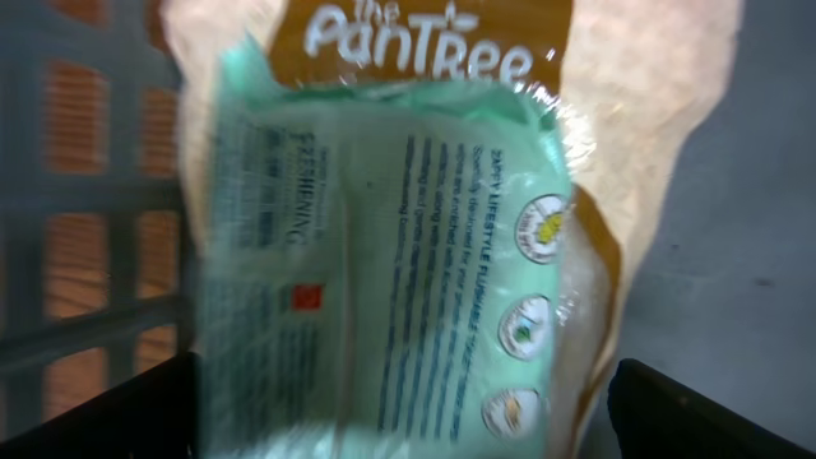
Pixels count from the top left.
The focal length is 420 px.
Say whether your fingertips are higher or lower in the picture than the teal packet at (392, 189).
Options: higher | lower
lower
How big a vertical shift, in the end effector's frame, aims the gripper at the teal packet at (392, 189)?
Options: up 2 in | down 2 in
up 2 in
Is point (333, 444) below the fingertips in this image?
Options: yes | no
yes
